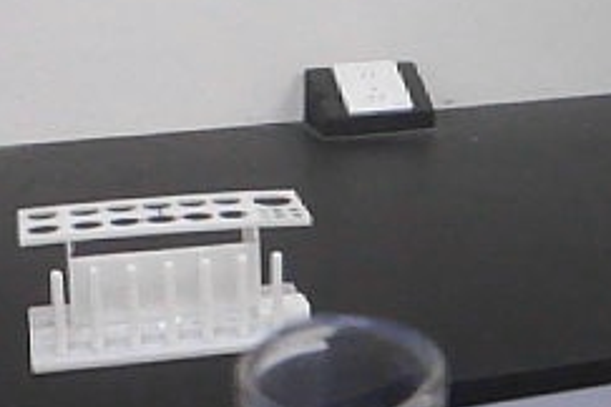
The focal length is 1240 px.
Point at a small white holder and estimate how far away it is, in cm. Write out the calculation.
Pixel: (169, 302)
Endpoints: (161, 197), (177, 357)
Size in pixels = √((177 − 161)² + (357 − 197)²) = 161 px
True size ≈ 12.8 cm
Distance = focal length × true size ÷ size in pixels = 1240 × 12.8 ÷ 161 = 98.6 cm
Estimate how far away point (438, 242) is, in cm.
115.8
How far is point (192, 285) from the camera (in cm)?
96.7
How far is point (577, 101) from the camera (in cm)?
164.9
